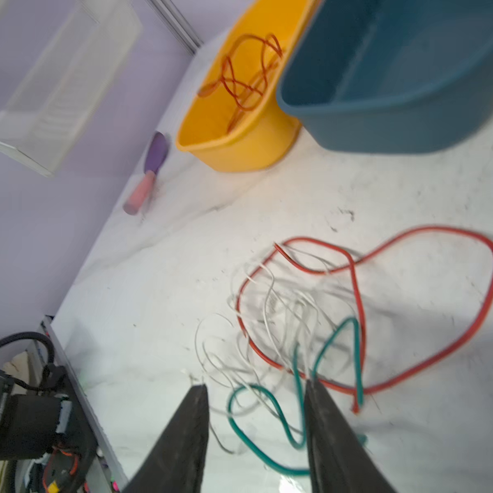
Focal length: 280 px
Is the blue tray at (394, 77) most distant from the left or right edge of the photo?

left

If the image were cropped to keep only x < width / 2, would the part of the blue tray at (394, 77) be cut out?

yes

